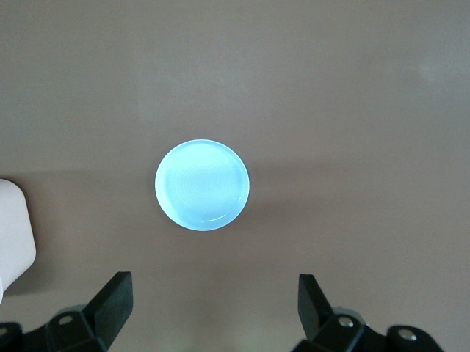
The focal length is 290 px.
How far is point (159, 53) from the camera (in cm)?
52.8
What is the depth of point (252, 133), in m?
0.56
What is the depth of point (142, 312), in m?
0.63
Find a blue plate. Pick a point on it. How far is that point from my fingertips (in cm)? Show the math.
Where the fingertips would meet: pixel (218, 280), depth ≈ 16.4 cm
Blue plate: pixel (201, 179), depth ≈ 57.2 cm
Forward = object depth - fingertip depth = 57.2 - 16.4 = 40.8 cm
Right of the fingertips ≈ -6.0 cm
Down from the fingertips ≈ -5.5 cm
Straight-line distance = √(forward² + right² + down²) = √(40.8² + (-6.0)² + (-5.5)²) = 41.6 cm
